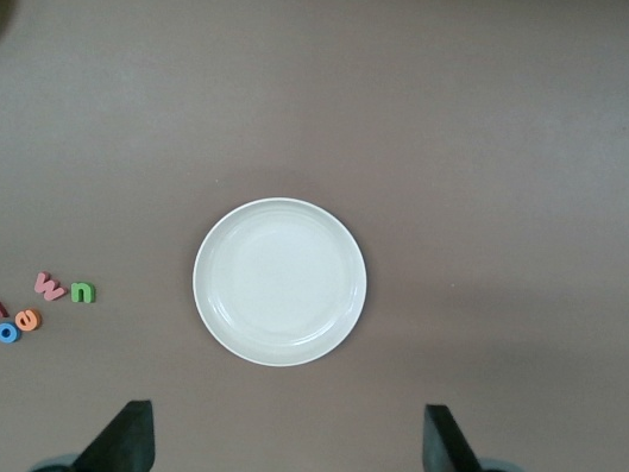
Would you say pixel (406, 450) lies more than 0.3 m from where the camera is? yes
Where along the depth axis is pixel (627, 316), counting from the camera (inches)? Close to 21.9 in.
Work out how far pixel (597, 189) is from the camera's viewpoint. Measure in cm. Pixel (597, 189) sits about 53.8 cm away.
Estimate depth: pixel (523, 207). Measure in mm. 541 mm, roughly.
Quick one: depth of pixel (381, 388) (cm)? The camera is 56.9 cm from pixel (381, 388).
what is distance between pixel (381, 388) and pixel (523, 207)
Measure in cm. It's about 28.0 cm.
